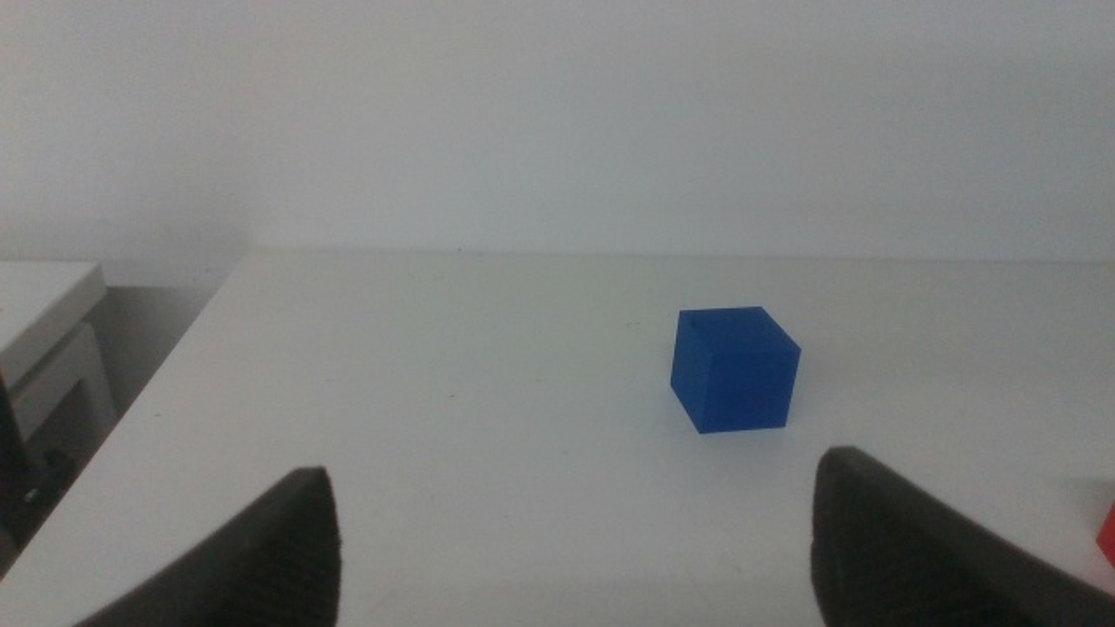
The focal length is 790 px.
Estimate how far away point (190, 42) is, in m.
0.58
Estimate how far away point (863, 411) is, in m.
0.47
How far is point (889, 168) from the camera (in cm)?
64.6
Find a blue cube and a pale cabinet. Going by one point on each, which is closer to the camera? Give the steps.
Blue cube: at (736, 368), depth: about 42.2 cm
Pale cabinet: at (44, 331), depth: about 55.8 cm
Compare the depths: 42.2 < 55.8
Answer: blue cube
